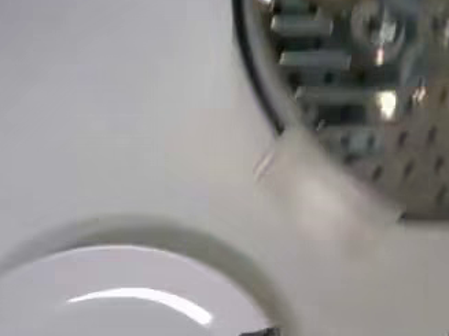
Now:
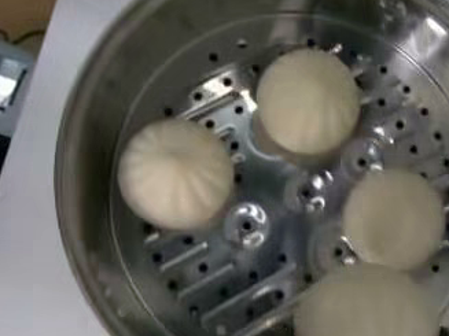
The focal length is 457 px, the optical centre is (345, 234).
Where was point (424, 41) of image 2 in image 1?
out of view
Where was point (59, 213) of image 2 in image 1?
out of view
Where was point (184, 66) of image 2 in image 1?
out of view
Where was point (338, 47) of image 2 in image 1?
out of view
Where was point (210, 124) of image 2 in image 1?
out of view
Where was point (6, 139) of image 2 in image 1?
out of view
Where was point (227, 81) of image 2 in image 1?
out of view
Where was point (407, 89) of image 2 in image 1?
out of view
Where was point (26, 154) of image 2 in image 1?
out of view
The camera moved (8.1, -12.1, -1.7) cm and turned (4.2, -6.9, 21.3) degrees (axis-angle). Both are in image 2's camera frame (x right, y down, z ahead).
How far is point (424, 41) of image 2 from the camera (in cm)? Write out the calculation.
In image 1: out of view, so can't triangulate
Depth by eye ≈ 33.9 cm
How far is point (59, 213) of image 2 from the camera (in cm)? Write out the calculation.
In image 1: out of view, so can't triangulate
Depth by eye ≈ 25.0 cm
